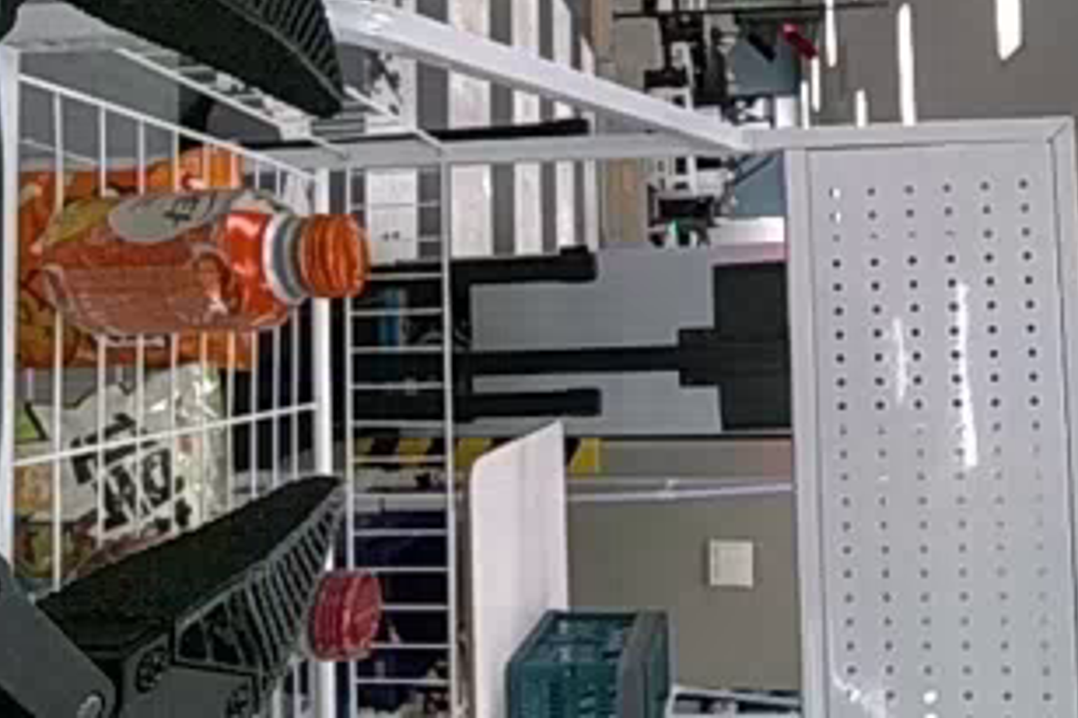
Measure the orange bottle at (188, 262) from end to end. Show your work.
True size ~ 13.3 cm
Edges: (43, 271), (365, 253)
Apparent size = sqrt((365 - 43)**2 + (271 - 253)**2) = 323 px
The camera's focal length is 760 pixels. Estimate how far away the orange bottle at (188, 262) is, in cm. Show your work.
Depth = focal length * true size / apparent size = 760 * 13.3 / 323 = 31.3 cm
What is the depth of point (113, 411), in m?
0.526
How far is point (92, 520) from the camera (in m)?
0.499
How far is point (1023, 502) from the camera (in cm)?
49.3
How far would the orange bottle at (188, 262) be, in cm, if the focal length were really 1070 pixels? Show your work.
Depth = focal length * true size / apparent size = 1070 * 13.3 / 323 = 44.1 cm
